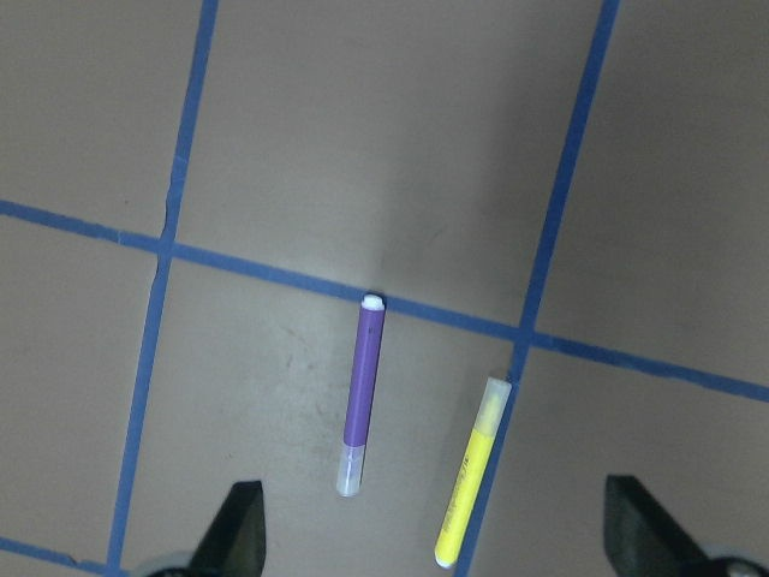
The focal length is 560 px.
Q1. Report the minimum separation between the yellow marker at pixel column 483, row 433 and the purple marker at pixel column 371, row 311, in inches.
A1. 2.4 inches

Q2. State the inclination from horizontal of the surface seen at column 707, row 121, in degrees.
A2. 0°

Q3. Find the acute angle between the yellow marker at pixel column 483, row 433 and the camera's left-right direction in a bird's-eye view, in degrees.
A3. 75°

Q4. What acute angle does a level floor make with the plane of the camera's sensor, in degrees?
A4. 8°

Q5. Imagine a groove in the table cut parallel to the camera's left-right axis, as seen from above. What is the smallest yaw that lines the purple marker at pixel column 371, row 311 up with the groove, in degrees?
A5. 82°

